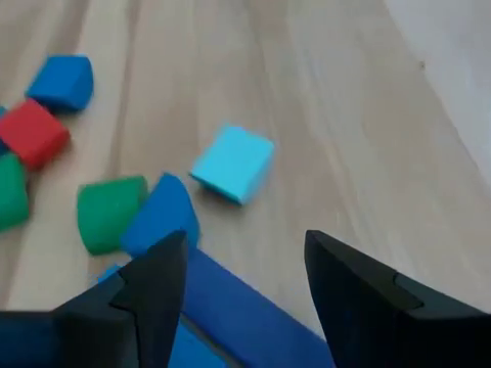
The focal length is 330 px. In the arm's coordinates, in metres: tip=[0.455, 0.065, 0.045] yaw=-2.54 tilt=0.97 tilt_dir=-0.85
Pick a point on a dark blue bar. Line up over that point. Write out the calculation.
Dark blue bar: at (237, 313)
Going straight down, the gripper lands at: (256, 287)
Gap right in the image ≈ -0.007 m
Gap up in the image ≈ -0.014 m
Image right, in the arm's axes = (cos(yaw), sin(yaw)) = (cos(-2.54), sin(-2.54)) = (-0.824, -0.566)
Image up, in the arm's axes = (-sin(yaw), cos(yaw)) = (0.566, -0.824)
Move = gap right * image right + gap up * image up = -0.007 * (-0.824, -0.566) + (-0.014) * (0.566, -0.824) = (-0.002, 0.015) m
Goal = tip + move = (0.455, 0.065) + (-0.002, 0.015) = (0.453, 0.080) m
Distance to move = sqrt((-0.002)^2 + 0.015^2) = 0.015 m
Lined up before moving (within 0.02 m)? 0.015 < 0.02, so yes
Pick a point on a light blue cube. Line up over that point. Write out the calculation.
Light blue cube: at (233, 163)
Going straight down, the gripper lands at: (256, 287)
Gap right in the image ≈ -0.005 m
Gap up in the image ≈ 0.056 m
Image right, in the arm's axes = (cos(yaw), sin(yaw)) = (cos(-2.54), sin(-2.54)) = (-0.824, -0.566)
Image up, in the arm's axes = (-sin(yaw), cos(yaw)) = (0.566, -0.824)
Move = gap right * image right + gap up * image up = -0.005 * (-0.824, -0.566) + 0.056 * (0.566, -0.824) = (0.036, -0.043) m
Goal = tip + move = (0.455, 0.065) + (0.036, -0.043) = (0.491, 0.022) m
Distance to move = sqrt(0.036^2 + (-0.043)^2) = 0.056 m
Lined up before moving (within 0.02 m)? 0.056 >= 0.02, so no
